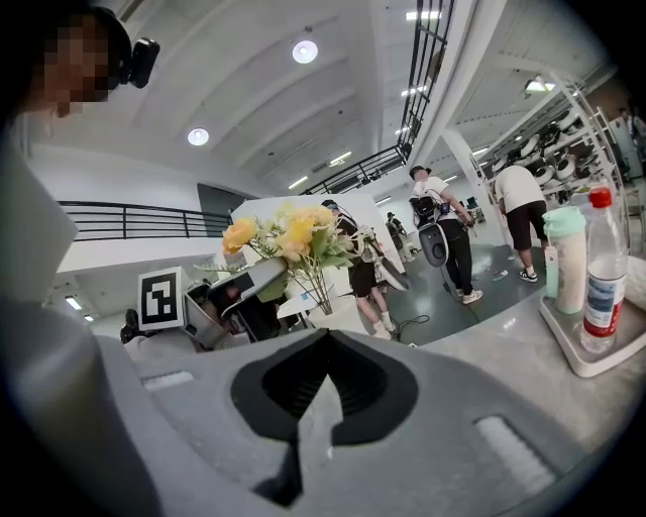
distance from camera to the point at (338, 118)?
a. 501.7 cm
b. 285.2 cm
a. 501.7 cm
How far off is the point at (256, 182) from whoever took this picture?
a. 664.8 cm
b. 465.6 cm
a. 664.8 cm
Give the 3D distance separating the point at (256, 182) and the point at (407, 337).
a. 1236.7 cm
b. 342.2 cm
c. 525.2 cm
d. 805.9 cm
d. 805.9 cm
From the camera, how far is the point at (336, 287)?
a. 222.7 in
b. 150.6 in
b. 150.6 in
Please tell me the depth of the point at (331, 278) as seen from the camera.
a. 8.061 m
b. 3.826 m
b. 3.826 m
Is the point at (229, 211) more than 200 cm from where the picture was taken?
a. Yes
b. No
a. Yes
